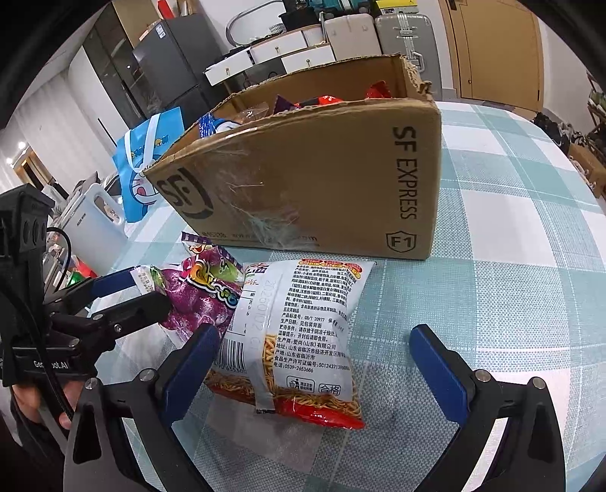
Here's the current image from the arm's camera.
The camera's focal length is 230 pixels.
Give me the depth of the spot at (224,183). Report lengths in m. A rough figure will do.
Looks like 0.13 meters.
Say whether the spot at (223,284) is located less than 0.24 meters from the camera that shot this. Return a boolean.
true
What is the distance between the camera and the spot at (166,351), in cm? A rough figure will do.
Roughly 16 centimeters from the viewpoint.
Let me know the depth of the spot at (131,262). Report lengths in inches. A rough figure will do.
11 inches.
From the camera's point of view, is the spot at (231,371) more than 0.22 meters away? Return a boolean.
false
